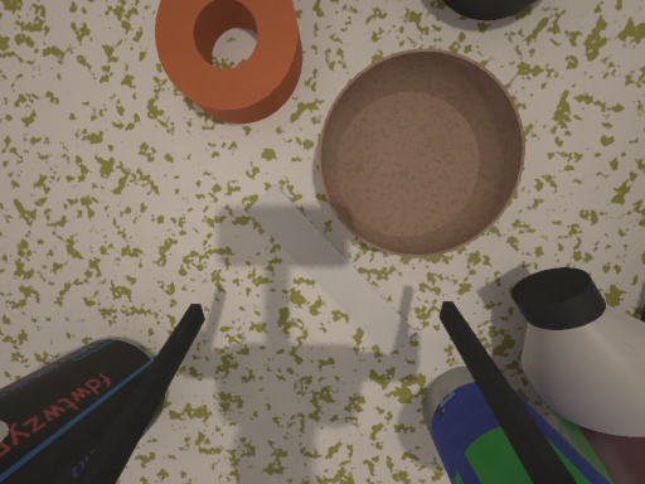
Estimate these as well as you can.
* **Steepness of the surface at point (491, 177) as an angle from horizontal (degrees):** 65
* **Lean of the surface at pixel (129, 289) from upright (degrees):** 90
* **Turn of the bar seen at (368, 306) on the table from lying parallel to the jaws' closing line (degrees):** 47
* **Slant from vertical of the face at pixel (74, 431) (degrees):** 0
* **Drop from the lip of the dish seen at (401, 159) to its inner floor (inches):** 0.9
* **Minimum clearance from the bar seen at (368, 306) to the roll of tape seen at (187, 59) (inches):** 1.5
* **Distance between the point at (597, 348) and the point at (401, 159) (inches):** 4.6
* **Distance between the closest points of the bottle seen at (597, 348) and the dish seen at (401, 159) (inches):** 1.4
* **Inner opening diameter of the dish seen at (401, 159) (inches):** 3.6
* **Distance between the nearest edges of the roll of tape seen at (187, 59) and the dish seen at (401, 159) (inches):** 1.2
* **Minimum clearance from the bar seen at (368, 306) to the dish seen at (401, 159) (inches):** 0.7
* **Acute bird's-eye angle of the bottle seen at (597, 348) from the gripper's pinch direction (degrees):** 57
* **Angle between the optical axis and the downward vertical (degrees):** 6
